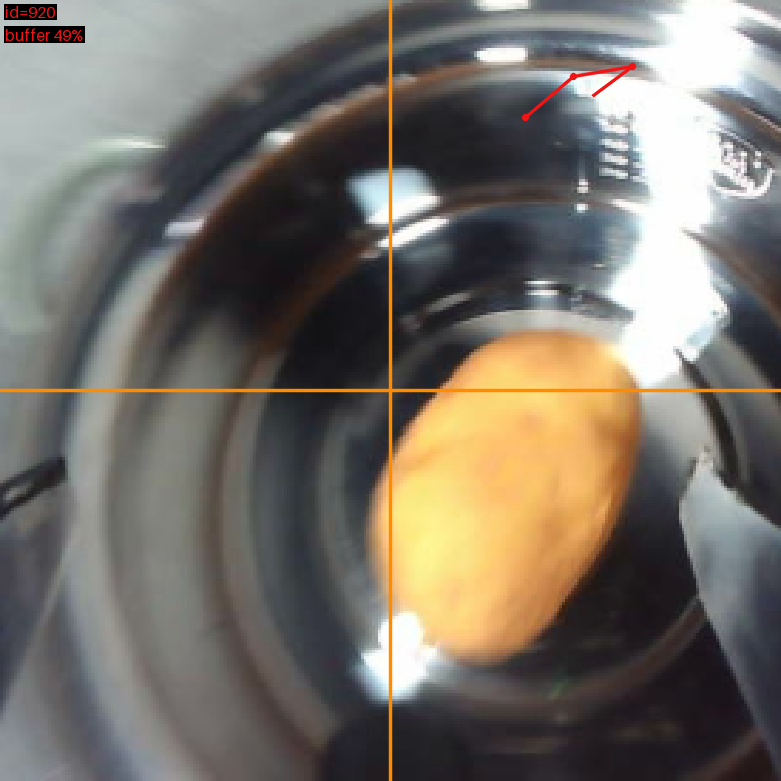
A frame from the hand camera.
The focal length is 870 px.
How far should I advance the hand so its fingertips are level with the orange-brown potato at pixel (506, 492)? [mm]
69 millimetres
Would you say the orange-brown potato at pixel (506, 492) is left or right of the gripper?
right
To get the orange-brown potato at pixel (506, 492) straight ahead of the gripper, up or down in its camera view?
down
